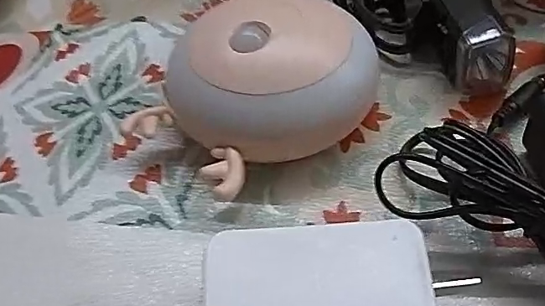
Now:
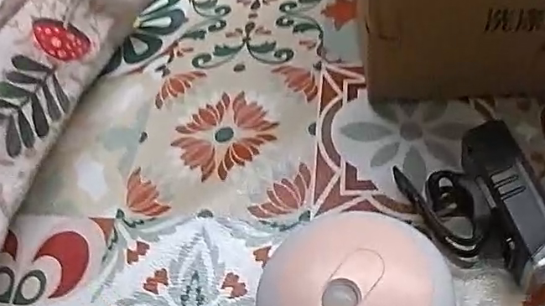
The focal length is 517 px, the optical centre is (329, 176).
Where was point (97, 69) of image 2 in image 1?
out of view
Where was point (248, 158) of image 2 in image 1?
out of view
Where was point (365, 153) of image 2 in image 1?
out of view
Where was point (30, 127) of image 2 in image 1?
out of view
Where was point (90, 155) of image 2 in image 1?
out of view
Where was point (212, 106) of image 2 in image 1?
out of view
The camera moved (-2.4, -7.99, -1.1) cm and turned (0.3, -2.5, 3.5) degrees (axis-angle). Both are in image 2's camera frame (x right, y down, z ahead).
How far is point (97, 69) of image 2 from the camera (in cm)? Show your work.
In image 1: out of view, so can't triangulate
Estimated depth ≈ 27.5 cm
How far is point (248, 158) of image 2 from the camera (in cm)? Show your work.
In image 1: out of view, so can't triangulate
Estimated depth ≈ 24.3 cm
